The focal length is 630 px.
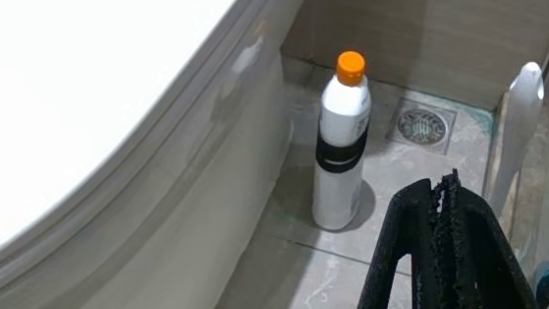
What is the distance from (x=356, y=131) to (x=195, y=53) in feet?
1.031

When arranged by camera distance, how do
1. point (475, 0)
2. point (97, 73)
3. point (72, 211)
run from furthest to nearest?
point (475, 0)
point (97, 73)
point (72, 211)

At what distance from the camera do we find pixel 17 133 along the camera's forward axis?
423 mm

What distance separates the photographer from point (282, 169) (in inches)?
37.81

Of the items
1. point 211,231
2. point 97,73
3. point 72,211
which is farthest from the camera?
point 211,231

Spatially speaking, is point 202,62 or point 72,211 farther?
point 202,62

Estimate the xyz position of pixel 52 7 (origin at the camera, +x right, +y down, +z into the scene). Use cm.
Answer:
(-15.6, -10.3, 50.3)

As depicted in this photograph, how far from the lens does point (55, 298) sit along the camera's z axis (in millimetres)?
436

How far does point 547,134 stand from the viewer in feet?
3.162

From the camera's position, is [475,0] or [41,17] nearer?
[41,17]

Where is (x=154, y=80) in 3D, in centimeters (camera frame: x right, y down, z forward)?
(-7.8, -4.8, 45.1)

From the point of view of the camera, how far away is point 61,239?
40.1 cm

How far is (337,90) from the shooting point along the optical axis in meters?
0.731

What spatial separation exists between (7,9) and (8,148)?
0.135 m

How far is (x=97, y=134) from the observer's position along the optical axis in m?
0.420

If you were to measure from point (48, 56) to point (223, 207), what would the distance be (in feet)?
1.136

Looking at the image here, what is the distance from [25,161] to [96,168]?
4.1 cm

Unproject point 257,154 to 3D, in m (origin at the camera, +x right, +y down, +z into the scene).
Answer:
(-0.019, 0.001, 0.837)

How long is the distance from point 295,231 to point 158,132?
463 mm

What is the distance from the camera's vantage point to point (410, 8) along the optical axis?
38.52 inches

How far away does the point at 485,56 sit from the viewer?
3.219 feet

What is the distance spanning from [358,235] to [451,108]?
311mm

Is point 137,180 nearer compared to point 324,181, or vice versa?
point 137,180
